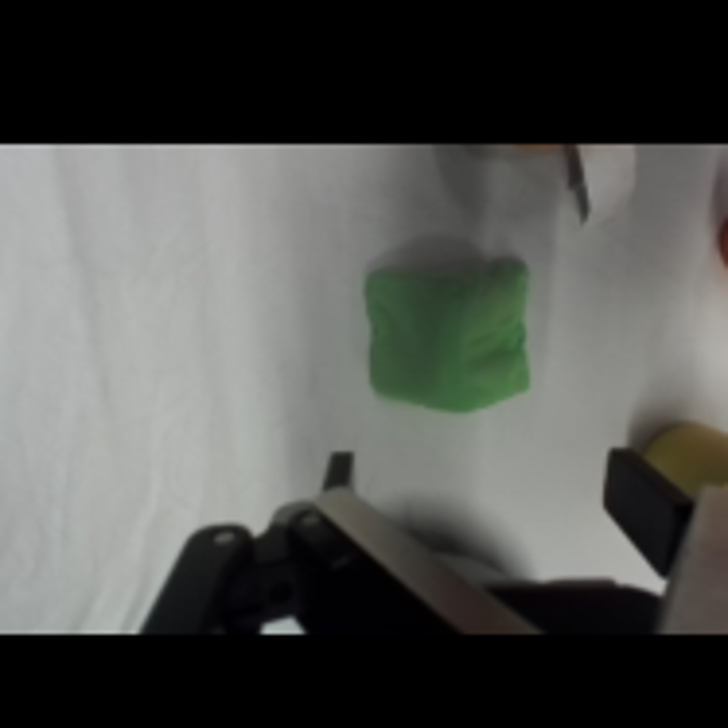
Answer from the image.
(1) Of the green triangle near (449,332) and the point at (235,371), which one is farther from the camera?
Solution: point at (235,371)
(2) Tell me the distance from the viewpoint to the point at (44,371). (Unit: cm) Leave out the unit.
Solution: 31.5
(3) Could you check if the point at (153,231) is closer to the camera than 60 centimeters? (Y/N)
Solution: Y
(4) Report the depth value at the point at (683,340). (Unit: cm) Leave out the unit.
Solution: 28.5
